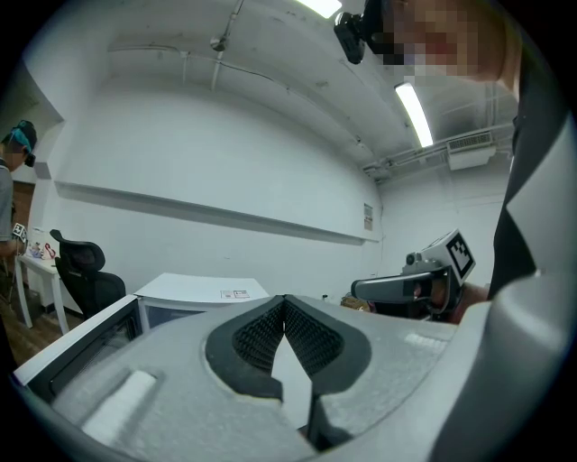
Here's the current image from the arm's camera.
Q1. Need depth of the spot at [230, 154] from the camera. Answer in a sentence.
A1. The distance from the camera to the spot at [230, 154] is 4.3 feet.

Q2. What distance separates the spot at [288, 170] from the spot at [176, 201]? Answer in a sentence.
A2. Going straight from the spot at [288, 170] to the spot at [176, 201] covers 4.4 feet.

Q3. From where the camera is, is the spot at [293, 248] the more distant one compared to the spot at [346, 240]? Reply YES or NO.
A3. NO

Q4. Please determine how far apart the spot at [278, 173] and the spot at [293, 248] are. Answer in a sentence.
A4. The straight-line distance between the spot at [278, 173] and the spot at [293, 248] is 3.2 feet.

